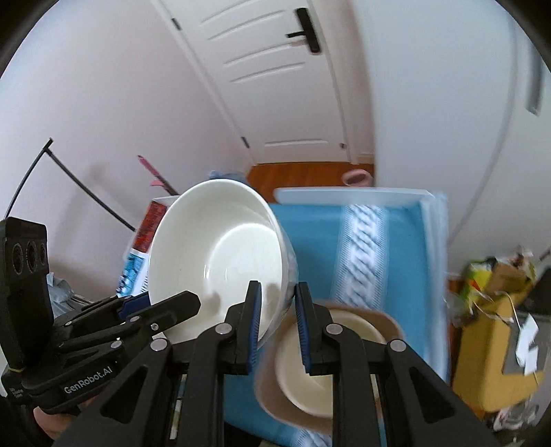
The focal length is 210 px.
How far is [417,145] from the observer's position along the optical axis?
15.47 inches

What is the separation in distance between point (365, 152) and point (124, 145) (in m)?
1.454

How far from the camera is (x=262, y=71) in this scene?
39.94 inches

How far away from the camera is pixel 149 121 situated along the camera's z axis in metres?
0.906

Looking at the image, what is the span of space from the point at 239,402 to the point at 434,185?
2.096ft

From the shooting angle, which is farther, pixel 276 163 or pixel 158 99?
pixel 276 163

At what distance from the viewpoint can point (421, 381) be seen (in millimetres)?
42

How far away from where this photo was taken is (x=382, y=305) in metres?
0.244

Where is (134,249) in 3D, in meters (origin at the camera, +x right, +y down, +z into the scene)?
(-0.377, 0.066, 0.474)

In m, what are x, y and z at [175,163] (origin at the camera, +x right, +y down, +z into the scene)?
(-0.588, -0.360, 1.120)

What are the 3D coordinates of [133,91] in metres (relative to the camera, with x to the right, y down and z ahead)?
(-0.740, -0.700, 0.758)

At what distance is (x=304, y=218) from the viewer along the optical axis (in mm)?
363

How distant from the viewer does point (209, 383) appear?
0.152ft

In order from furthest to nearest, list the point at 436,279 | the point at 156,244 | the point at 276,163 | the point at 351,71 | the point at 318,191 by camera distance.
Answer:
the point at 276,163
the point at 351,71
the point at 318,191
the point at 436,279
the point at 156,244

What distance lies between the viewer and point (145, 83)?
80.7cm

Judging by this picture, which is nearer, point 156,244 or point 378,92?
point 156,244

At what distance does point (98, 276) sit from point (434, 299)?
3.873ft

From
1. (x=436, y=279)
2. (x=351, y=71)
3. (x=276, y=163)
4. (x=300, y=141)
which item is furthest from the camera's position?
(x=276, y=163)

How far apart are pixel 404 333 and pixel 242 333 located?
0.247 m

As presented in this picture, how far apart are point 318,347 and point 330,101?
130.4cm

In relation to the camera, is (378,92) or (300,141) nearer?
(378,92)

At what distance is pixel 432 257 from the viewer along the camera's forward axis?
9.06 inches

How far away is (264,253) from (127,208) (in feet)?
3.427
